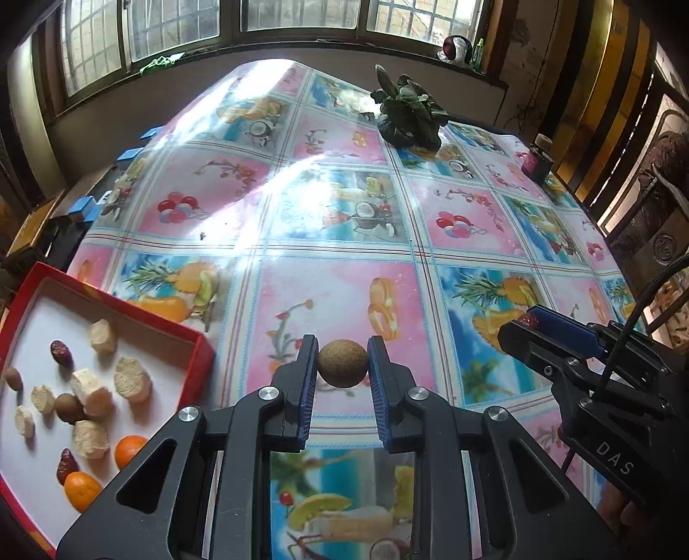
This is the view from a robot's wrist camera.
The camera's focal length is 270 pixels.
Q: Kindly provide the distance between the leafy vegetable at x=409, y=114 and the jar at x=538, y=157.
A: Roughly 26.5 cm.
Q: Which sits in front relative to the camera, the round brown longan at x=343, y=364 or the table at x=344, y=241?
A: The round brown longan, it seems.
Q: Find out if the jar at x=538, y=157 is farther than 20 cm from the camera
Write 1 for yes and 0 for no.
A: 1
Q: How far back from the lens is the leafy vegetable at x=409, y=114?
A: I'd say 34.8 cm.
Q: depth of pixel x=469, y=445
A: Roughly 6.3 cm from the viewpoint.
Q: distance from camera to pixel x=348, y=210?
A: Pixel x=348, y=210 sits about 26.1 cm away.
